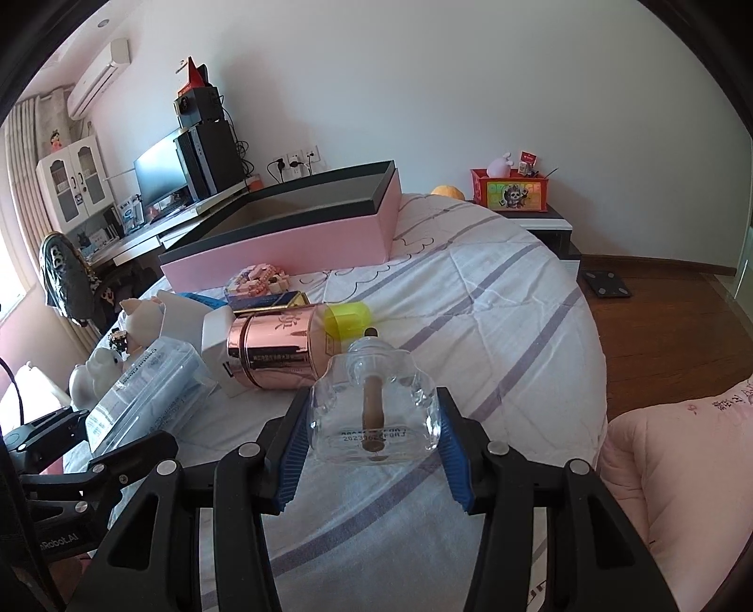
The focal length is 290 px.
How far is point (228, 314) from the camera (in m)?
0.17
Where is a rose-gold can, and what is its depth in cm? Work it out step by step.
Pixel: (278, 349)
Endpoints: (277, 310), (289, 389)
Span in the image = √((289 − 277)² + (389 − 310)²) = 80 px
True span ≈ 4.1 cm
Depth = focal length × true span / span in the image = 290 × 4.1 / 80 = 14.9 cm
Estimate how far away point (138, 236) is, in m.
1.11
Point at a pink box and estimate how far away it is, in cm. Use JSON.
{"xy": [354, 241], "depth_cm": 24.6}
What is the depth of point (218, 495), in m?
0.06
